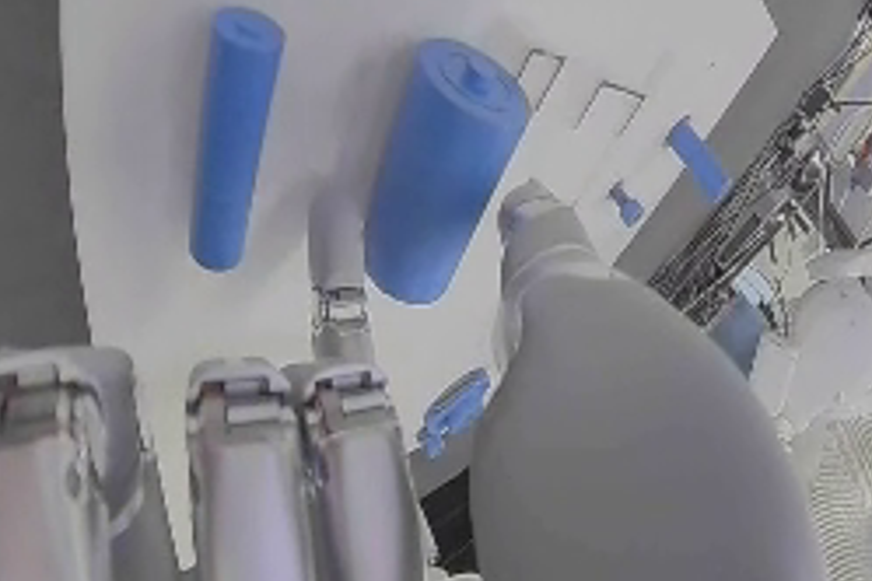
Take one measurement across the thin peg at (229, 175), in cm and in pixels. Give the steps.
Physical size ≈ 5.2 cm
Edges: (217, 271), (250, 11)
Size in pixels = √((250 - 217)² + (271 - 11)²) = 262 px
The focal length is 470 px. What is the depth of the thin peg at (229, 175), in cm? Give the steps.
Depth = focal length × physical size / size in pixels = 470 × 5.2 / 262 = 9.3 cm
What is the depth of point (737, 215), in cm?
65.1
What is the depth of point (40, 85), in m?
0.070
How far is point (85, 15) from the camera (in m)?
0.066
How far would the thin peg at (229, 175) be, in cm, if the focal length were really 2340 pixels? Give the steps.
Depth = focal length × physical size / size in pixels = 2340 × 5.2 / 262 = 46.4 cm
